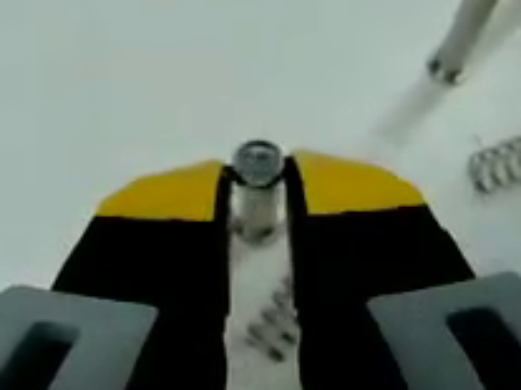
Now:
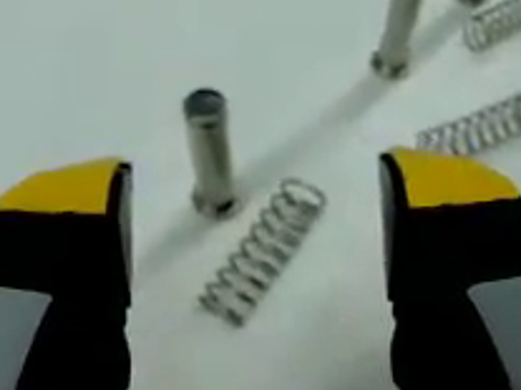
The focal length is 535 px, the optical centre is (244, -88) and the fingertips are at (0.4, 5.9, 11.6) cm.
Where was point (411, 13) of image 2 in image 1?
[481, 24]
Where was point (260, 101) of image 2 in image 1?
[307, 101]
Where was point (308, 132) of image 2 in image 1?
[359, 142]
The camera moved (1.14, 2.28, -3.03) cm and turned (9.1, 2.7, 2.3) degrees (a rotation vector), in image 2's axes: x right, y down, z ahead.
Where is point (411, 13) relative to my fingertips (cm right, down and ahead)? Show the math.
In image 1: (481, 24)
Lens distortion: large, but it mostly cancels out here
With the camera's turn undone = (481, 24) rotated by (-9.1, -2.7, -2.3) degrees = (468, 104)
Parallax in y = 104 − 13 = 91 px
Pixels from centre = 104 − (-88) = 192 px
Depth = (focal length × move down − pixels from centre × move ahead) / parallax = (535 × 2.28 − 192 × (-3.03)) / 91 = (1219.8 − (-581.76)) / 91 = 1801.56 / 91 = 19.8 cm
Right of the camera ≈ 6.5 cm
Down from the camera ≈ 3.9 cm
Offset = (right, down, depth) − fingertips = (6.5, 3.9, 19.8) − (0.4, 5.9, 11.6) = (6.1, -2.0, 8.2) cm
Between the fingers? no
